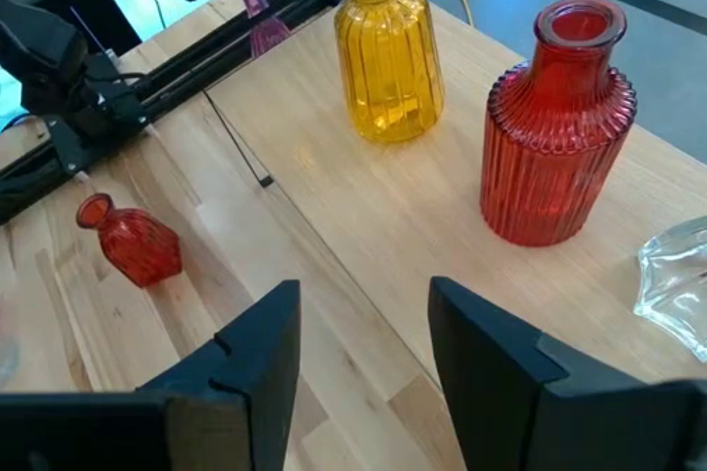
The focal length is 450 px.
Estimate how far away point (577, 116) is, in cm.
18.3
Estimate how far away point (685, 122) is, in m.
1.362
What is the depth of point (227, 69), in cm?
63.4
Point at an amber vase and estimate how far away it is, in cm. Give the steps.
Pixel: (391, 58)
Edge pixels: (339, 61), (434, 45)
Size in pixels = sqrt((434 - 339)**2 + (61 - 45)**2) = 96 px
True size ~ 5.7 cm
Depth = focal length * true size / size in pixels = 450 * 5.7 / 96 = 26.7 cm
